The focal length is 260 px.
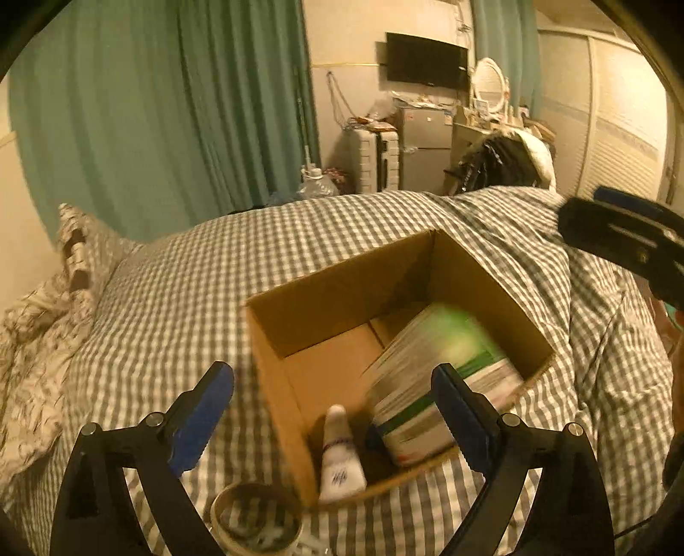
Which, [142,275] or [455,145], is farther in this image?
[455,145]

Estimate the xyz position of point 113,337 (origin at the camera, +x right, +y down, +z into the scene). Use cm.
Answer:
(-33.5, 6.8, 29.7)

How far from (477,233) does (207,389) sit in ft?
1.659

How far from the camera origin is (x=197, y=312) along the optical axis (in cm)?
35.6

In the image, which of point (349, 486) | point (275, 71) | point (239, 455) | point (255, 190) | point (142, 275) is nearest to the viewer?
point (349, 486)

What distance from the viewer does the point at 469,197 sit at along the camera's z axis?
0.552 metres

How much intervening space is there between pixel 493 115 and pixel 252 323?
2440 mm

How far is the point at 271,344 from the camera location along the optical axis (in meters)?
0.274

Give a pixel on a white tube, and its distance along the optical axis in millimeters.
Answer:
(340, 453), 168 millimeters

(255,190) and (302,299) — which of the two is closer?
(302,299)

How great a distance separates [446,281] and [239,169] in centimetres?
202.8

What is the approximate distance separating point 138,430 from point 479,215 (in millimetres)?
601

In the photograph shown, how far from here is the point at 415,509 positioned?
169mm

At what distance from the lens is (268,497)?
0.193 meters

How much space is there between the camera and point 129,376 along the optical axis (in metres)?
0.263

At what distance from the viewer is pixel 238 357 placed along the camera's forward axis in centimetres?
30.3

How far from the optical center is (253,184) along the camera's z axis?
1957 millimetres

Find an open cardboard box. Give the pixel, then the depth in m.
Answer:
(342, 295), 0.271 m

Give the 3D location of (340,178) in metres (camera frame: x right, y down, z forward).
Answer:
(0.059, -0.797, 1.710)
